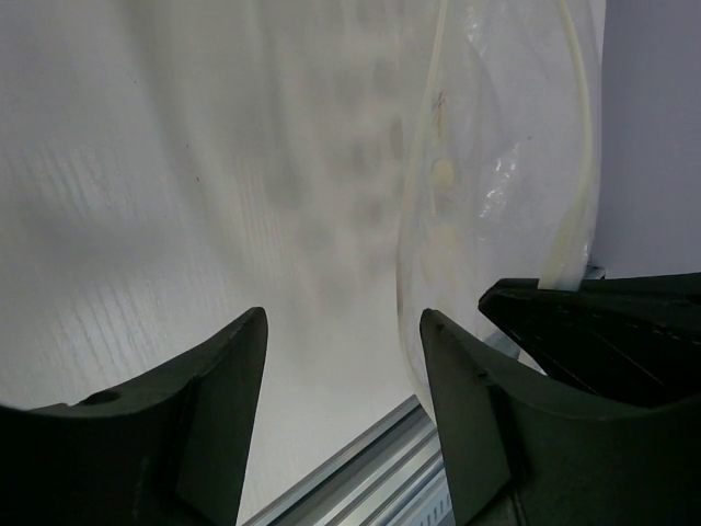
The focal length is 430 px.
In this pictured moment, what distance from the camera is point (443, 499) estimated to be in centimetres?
44.1

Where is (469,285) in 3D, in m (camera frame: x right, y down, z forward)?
(0.111, 0.018, 0.405)

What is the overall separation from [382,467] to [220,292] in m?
0.22

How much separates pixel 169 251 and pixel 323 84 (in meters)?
0.13

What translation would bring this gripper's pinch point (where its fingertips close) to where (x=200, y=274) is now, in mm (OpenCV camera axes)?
(-76, -15, 71)

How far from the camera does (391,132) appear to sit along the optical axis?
11.83 inches

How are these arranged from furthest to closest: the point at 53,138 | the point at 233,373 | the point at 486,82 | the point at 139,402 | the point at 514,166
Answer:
the point at 514,166
the point at 486,82
the point at 53,138
the point at 233,373
the point at 139,402

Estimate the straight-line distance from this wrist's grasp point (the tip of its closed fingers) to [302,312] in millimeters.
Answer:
126

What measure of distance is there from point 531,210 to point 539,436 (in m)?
0.46

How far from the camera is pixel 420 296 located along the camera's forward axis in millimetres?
353

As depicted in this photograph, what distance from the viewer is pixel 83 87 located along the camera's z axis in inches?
6.79

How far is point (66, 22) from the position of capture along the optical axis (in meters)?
0.17

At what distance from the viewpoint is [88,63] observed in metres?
0.17

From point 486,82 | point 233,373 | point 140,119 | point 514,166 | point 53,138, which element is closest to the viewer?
point 233,373

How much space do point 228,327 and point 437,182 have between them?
260 mm

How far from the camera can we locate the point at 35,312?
17.3cm

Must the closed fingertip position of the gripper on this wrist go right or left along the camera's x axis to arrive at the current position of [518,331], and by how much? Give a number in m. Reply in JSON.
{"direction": "right", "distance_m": 0.067}

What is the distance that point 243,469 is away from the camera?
120 mm

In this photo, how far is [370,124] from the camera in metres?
0.28

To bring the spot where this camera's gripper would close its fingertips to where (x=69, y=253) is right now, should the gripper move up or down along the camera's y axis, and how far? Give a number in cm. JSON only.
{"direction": "up", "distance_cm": 2.5}

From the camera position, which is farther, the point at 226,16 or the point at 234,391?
the point at 226,16

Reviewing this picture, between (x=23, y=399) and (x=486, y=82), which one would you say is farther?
(x=486, y=82)

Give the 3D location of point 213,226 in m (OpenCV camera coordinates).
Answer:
(-0.072, -0.021, 0.221)

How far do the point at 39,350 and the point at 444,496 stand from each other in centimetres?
40.3

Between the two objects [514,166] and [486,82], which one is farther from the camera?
[514,166]

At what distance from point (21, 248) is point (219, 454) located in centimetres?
13.3

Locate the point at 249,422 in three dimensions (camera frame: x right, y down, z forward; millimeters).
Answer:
(-30, 45, 124)
